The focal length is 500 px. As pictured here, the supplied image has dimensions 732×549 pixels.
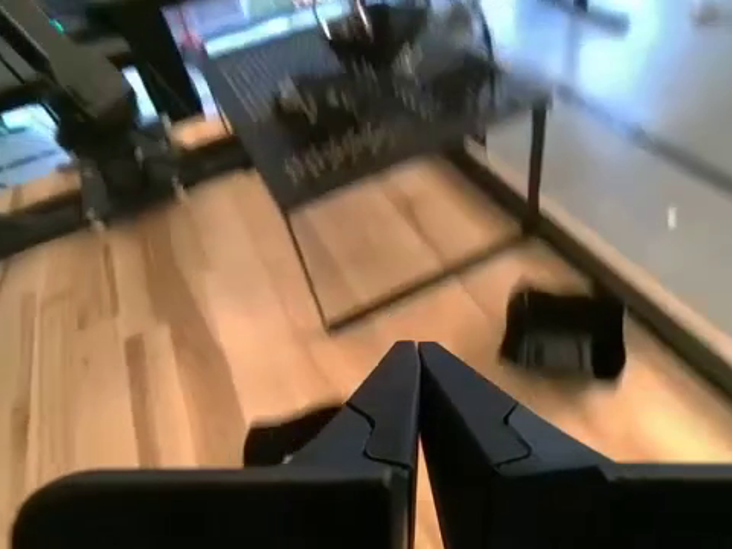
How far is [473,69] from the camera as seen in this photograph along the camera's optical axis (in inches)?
16.19

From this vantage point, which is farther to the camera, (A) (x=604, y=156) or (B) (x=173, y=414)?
(A) (x=604, y=156)

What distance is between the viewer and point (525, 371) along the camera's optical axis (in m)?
0.382

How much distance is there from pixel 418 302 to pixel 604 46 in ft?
8.851

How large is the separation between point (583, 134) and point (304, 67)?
1891 mm

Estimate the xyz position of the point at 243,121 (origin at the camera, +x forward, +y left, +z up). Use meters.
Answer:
(0.424, 0.105, 0.131)

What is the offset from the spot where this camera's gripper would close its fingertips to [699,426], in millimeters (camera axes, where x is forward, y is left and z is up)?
(226, -217, -86)

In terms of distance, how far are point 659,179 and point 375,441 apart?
6.812 feet

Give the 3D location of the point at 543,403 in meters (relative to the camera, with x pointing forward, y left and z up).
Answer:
(0.366, -0.132, -0.096)

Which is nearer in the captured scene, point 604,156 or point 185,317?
point 185,317

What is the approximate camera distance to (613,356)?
350 mm

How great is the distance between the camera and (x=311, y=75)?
1.531ft

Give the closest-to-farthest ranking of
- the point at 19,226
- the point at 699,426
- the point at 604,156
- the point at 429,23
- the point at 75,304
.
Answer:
the point at 699,426 < the point at 429,23 < the point at 75,304 < the point at 19,226 < the point at 604,156

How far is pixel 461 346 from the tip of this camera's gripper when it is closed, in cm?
31.4

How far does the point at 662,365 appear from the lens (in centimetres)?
37.1

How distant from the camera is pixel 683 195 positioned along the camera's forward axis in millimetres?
1715

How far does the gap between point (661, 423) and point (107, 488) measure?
39.0 centimetres

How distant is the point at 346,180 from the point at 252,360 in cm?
18.9

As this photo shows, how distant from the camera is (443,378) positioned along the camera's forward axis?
0.084 meters

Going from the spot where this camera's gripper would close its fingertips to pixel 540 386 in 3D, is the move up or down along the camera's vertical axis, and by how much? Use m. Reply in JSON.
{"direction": "down", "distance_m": 0.067}

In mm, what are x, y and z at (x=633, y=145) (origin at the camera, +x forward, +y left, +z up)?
(1956, -1071, 516)

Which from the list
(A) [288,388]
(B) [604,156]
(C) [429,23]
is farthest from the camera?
(B) [604,156]

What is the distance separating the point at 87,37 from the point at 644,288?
1.001m

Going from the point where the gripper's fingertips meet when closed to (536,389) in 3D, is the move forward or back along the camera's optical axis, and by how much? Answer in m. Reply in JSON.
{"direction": "forward", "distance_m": 0.266}

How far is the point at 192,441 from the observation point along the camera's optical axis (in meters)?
0.392

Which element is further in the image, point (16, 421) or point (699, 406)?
point (16, 421)

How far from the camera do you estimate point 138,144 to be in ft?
2.004
